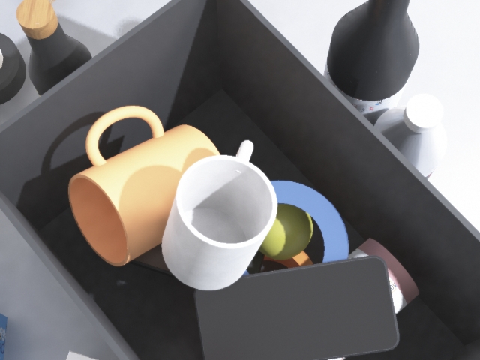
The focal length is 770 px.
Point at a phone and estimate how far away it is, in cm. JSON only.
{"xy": [301, 313], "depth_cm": 63.1}
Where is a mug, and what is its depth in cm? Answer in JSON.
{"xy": [221, 216], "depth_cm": 64.2}
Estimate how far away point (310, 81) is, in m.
0.632
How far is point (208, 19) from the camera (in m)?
0.702
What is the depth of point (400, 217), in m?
0.669
